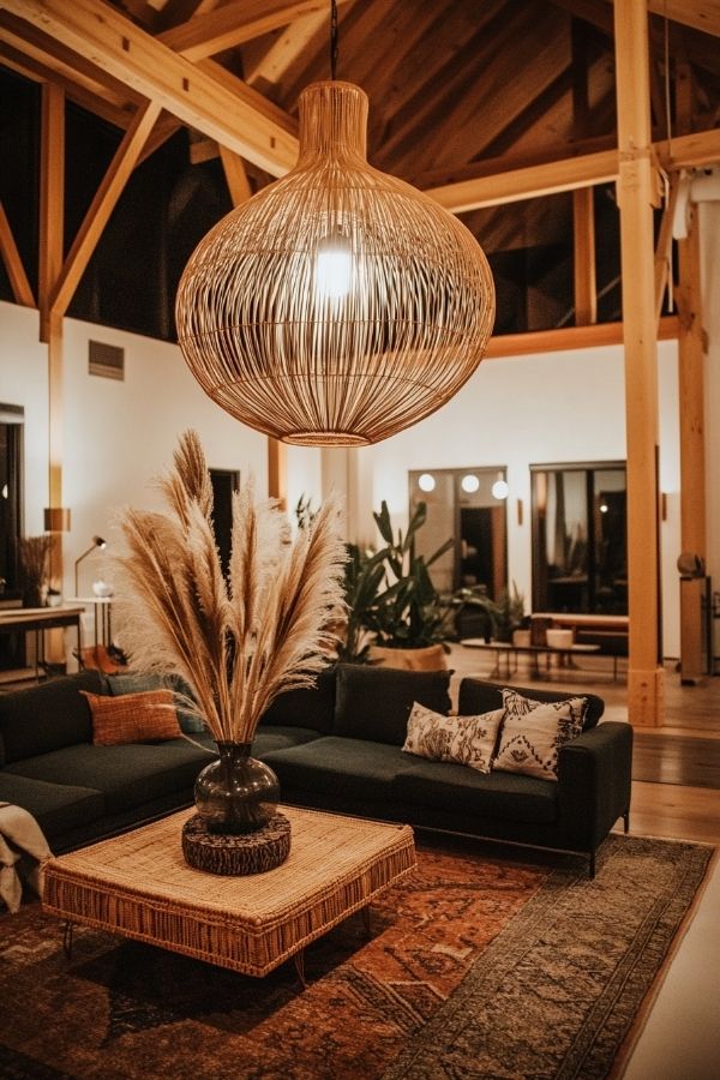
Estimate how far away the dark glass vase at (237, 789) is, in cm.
300.2
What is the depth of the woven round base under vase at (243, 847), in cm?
299.0
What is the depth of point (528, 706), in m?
4.146
